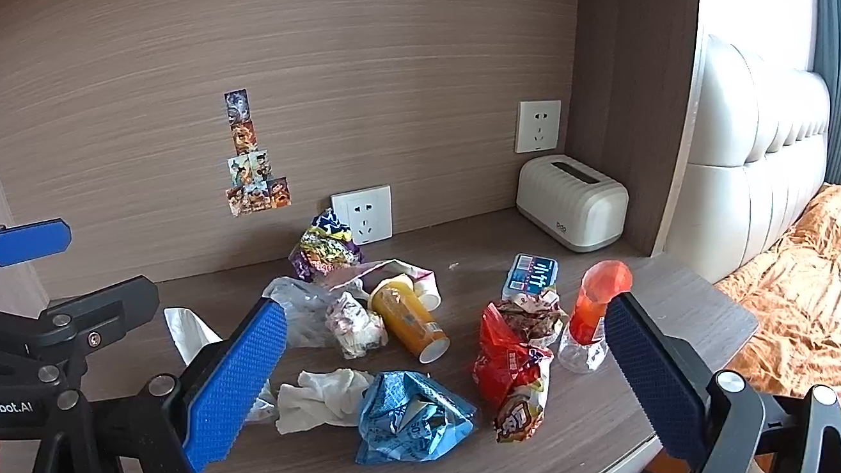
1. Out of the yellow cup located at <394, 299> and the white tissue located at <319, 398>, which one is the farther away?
yellow cup
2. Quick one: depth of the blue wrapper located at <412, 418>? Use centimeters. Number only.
24.5
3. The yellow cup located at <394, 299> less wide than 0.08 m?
yes
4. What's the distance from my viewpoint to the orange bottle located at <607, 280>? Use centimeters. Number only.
33.7
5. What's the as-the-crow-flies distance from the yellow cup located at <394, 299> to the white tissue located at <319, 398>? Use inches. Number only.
5.2
